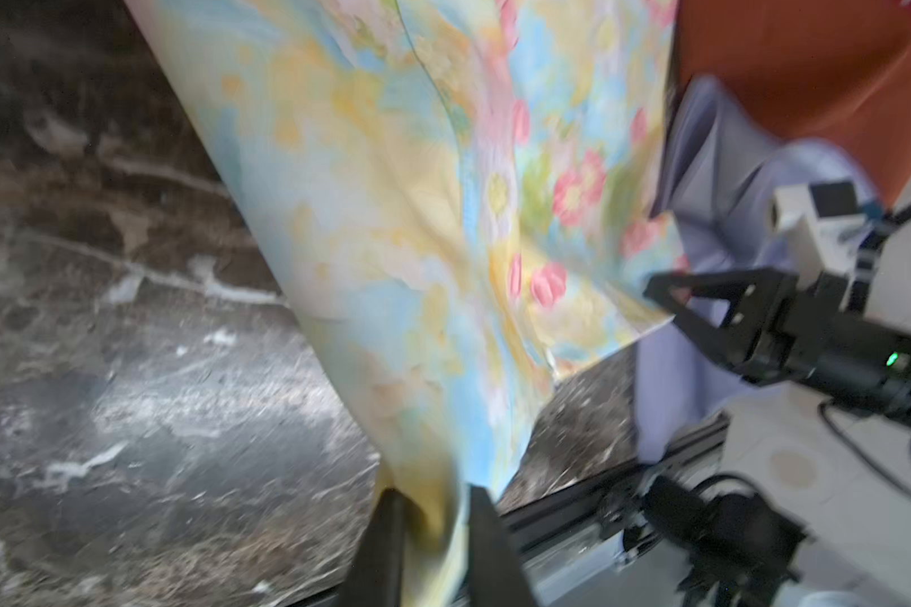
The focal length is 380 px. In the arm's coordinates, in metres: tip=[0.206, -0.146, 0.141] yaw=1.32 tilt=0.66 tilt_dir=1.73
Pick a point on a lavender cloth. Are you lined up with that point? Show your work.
Lavender cloth: pixel (729, 163)
Spot straight below the gripper: (288, 348)
Error right in the picture ≈ 0.405 m
Error up in the picture ≈ 0.103 m
Picture right, in the arm's axes = (cos(yaw), sin(yaw)) = (cos(1.32), sin(1.32)) = (0.248, 0.969)
Picture up, in the arm's axes = (-sin(yaw), cos(yaw)) = (-0.969, 0.248)
Move = error right × picture right + error up × picture up = 0.405 × (0.248, 0.969) + 0.103 × (-0.969, 0.248) = (0.001, 0.418) m
Goal = tip + move = (0.206, -0.146) + (0.001, 0.418) = (0.207, 0.272) m
Distance to move = √(0.001² + 0.418²) = 0.418 m
Lined up (within 0.02 m)? 0.418 ≥ 0.02, so no
